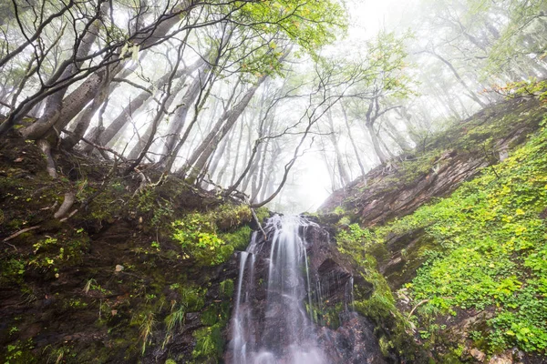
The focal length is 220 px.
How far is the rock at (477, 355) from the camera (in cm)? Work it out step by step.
Opposite edges: (469, 350), (485, 359)
Physical span ≈ 28.5 cm
Span in pixels = √((485 - 469)² + (359 - 350)²) = 18 px
Distance = focal length · physical span / span in pixels = 220 · 28.5 / 18 = 348.3 cm
